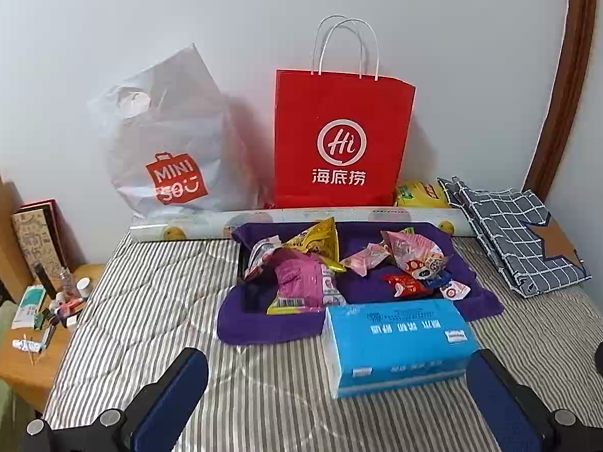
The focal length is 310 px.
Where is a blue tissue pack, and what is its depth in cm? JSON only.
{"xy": [377, 348], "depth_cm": 28.8}
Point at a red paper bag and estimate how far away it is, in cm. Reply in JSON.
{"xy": [341, 126], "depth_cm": 48.5}
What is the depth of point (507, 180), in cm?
73.4
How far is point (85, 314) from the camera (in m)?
0.333
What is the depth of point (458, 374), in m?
0.324
